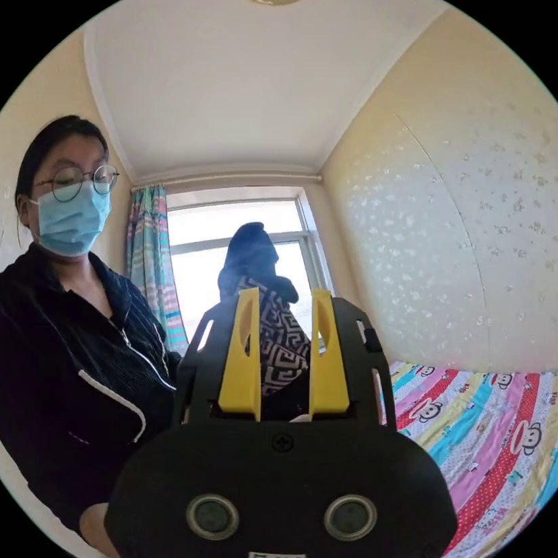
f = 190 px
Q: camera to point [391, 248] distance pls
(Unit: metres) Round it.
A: 1.4 m
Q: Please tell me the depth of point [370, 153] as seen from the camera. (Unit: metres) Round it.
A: 1.4 m
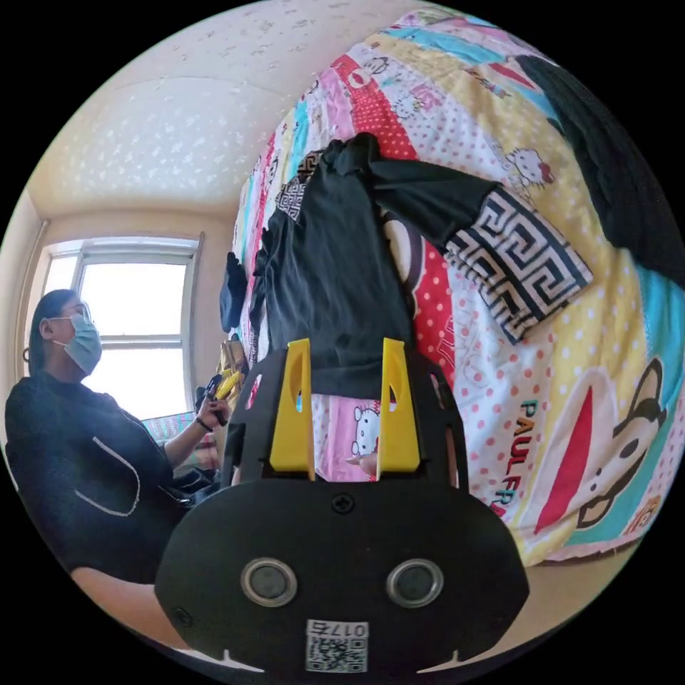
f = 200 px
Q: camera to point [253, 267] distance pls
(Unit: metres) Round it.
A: 0.7 m
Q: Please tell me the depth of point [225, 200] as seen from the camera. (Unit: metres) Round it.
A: 1.2 m
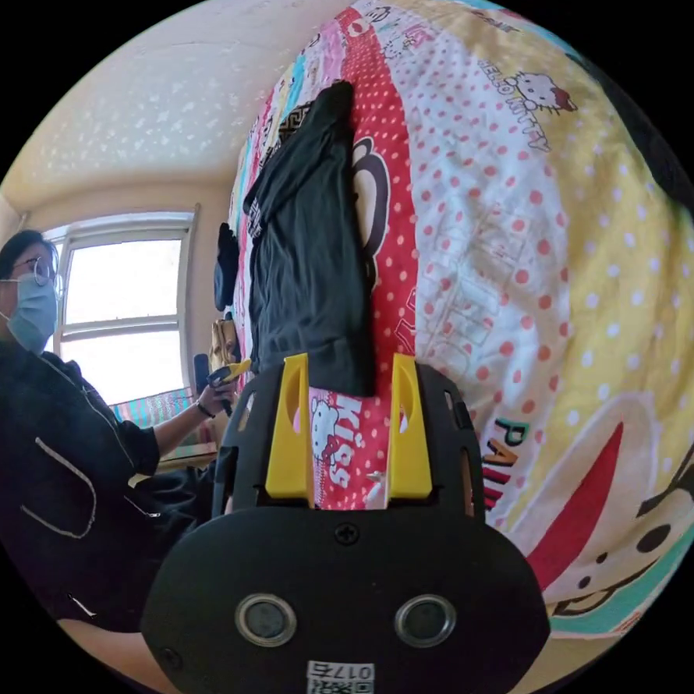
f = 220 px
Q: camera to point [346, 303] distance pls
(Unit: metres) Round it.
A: 0.2 m
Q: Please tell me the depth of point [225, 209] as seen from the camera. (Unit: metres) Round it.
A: 1.4 m
